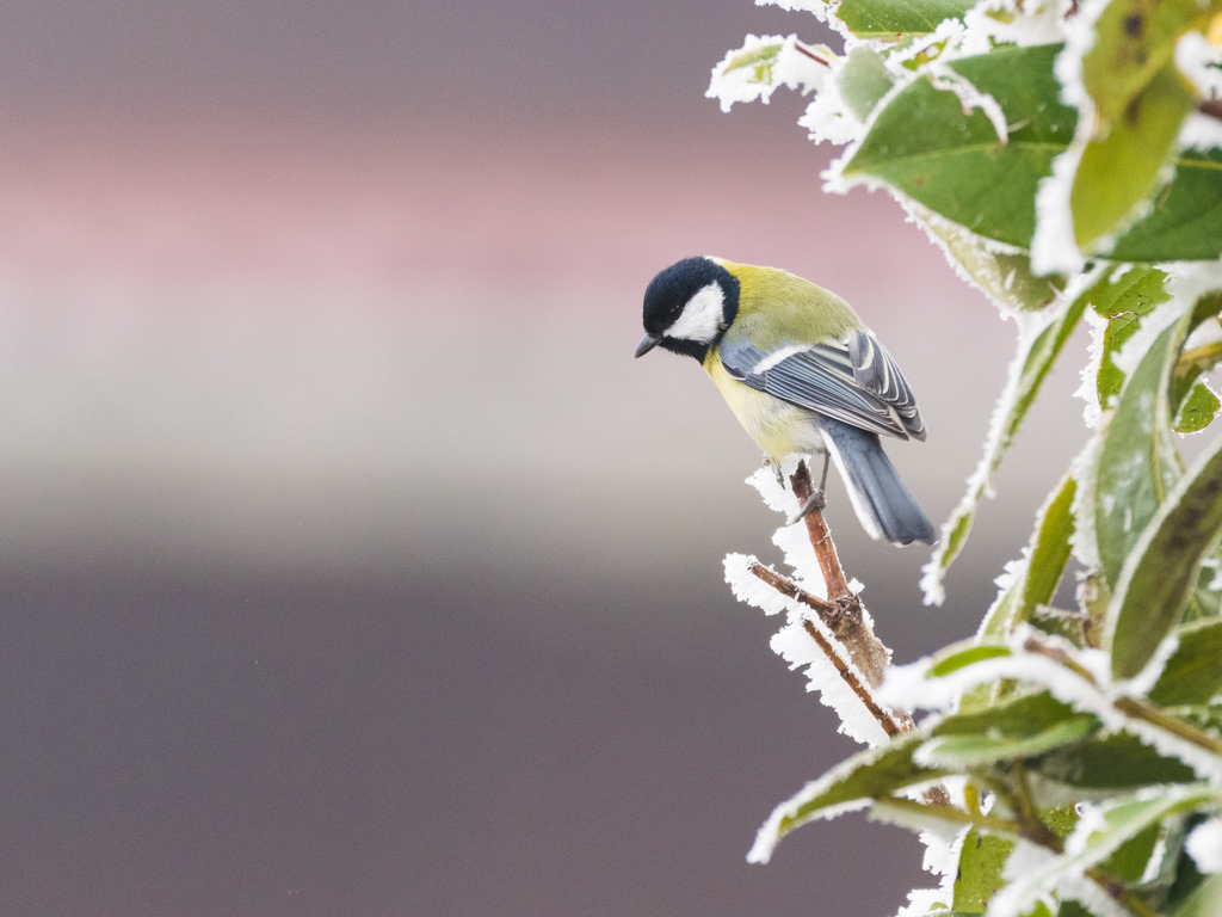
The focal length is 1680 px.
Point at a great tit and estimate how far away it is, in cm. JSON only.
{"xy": [796, 377], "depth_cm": 52.9}
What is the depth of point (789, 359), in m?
0.539
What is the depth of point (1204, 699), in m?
0.247
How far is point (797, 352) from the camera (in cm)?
54.2
